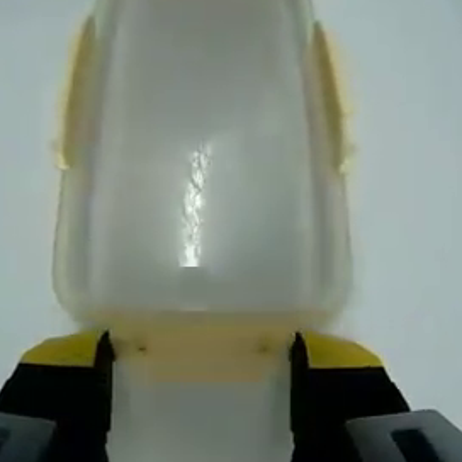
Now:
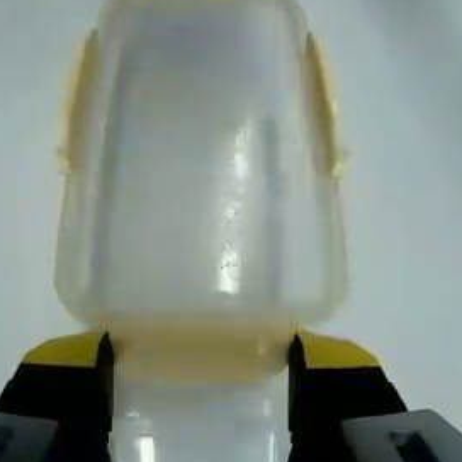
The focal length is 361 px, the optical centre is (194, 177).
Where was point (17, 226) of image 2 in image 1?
out of view
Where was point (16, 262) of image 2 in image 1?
out of view
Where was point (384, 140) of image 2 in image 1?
[461, 97]
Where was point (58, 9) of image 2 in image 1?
out of view
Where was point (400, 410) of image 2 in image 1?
on the gripper
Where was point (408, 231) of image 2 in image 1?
out of view
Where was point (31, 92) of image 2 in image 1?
out of view
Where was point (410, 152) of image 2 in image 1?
out of view
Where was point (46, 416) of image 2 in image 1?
on the gripper
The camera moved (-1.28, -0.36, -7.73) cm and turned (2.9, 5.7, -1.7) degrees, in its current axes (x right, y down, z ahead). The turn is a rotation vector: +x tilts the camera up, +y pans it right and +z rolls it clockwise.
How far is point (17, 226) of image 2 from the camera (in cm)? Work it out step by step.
Match in image 1: out of view, so can't triangulate
Depth by eye ≈ 20.4 cm
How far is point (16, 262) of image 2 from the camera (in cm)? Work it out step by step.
Match in image 1: out of view, so can't triangulate
Depth by eye ≈ 19.6 cm
